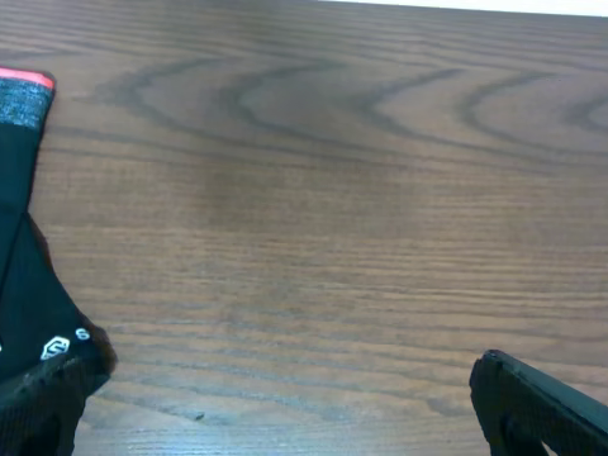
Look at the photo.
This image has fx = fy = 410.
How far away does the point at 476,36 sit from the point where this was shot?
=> 388 mm
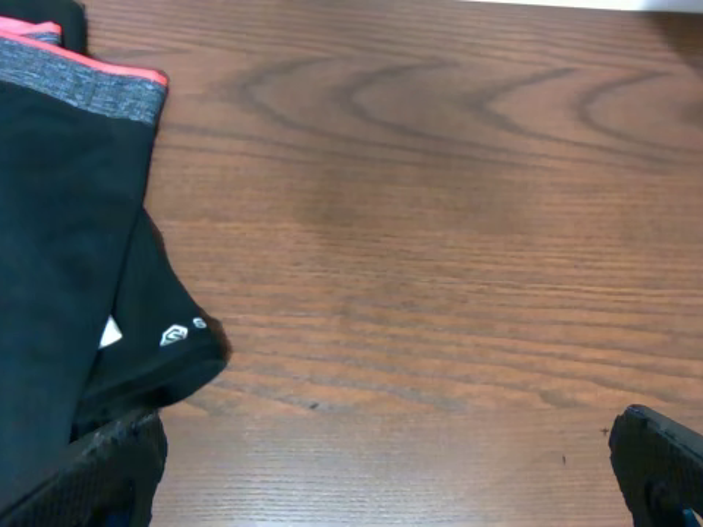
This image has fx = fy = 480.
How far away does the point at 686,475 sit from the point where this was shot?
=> 68 mm
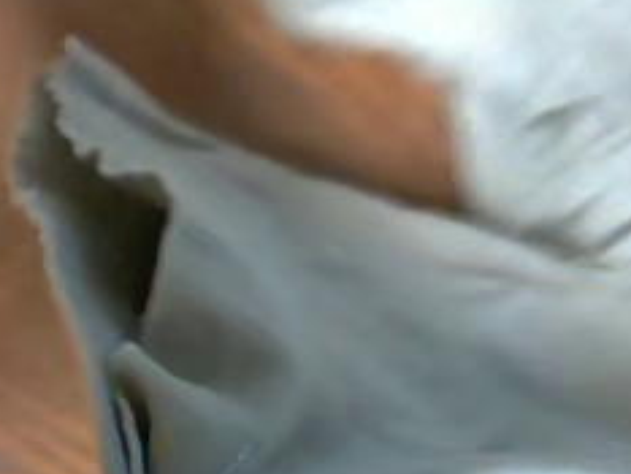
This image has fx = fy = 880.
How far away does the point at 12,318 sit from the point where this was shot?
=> 303 mm
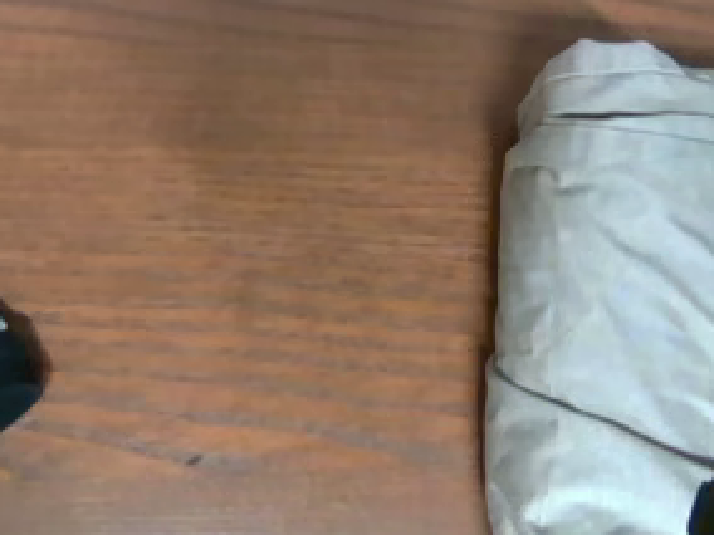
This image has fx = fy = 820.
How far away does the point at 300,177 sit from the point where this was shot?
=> 367 mm
